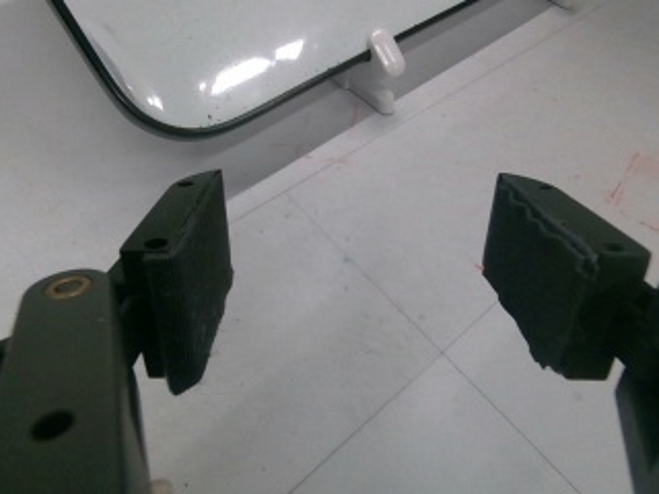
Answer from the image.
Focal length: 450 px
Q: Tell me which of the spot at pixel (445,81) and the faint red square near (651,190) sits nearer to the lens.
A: faint red square near (651,190)
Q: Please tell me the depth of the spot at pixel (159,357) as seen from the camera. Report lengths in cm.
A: 8.5
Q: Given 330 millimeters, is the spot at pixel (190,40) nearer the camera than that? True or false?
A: True.
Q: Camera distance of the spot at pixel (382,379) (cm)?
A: 15.2
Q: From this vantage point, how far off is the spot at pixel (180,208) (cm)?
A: 9.2
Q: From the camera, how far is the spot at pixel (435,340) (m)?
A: 0.161
